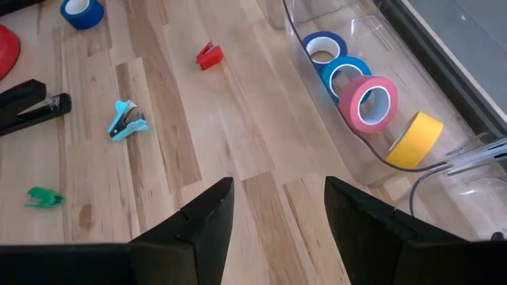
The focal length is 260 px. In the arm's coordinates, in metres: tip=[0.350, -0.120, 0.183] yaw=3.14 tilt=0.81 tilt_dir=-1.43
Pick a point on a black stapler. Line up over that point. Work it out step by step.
Black stapler: at (21, 113)
Where the gripper would land: (293, 234)
Error right in the image ~ -0.372 m
Error up in the image ~ 0.163 m
Image right, in the arm's axes = (cos(yaw), sin(yaw)) = (cos(3.14), sin(3.14)) = (-1.000, 0.002)
Image up, in the arm's axes = (-sin(yaw), cos(yaw)) = (-0.002, -1.000)
Move = error right * image right + error up * image up = -0.372 * (-1.000, 0.002) + 0.163 * (-0.002, -1.000) = (0.372, -0.164) m
Target = tip + move = (0.350, -0.120) + (0.372, -0.164) = (0.722, -0.284) m
Length of the move = sqrt(0.372**2 + (-0.164)**2) = 0.407 m
Lined up before the move (within 0.02 m)? 0.407 >= 0.02, so no
